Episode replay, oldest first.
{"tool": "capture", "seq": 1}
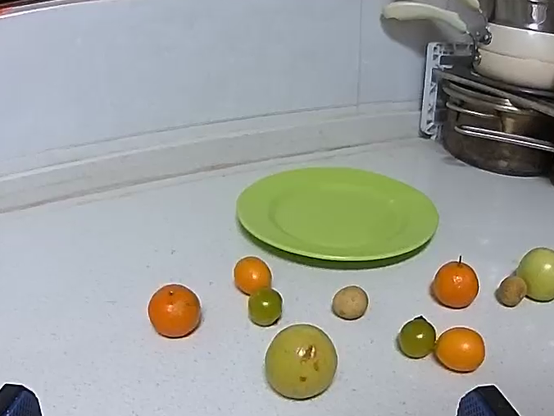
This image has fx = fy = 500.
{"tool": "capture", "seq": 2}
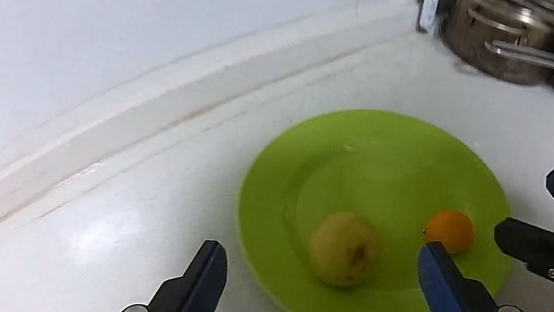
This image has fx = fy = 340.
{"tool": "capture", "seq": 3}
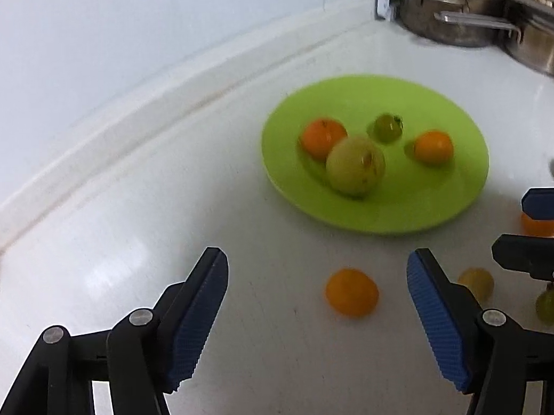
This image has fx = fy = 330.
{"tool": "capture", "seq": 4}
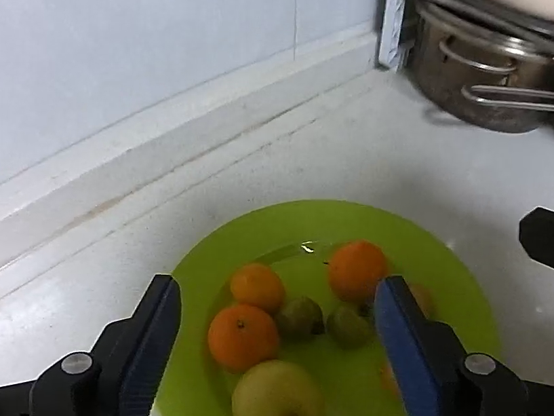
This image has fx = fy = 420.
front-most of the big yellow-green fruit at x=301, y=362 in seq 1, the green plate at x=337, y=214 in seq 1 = The big yellow-green fruit
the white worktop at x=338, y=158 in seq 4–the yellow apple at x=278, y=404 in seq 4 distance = 0.247 m
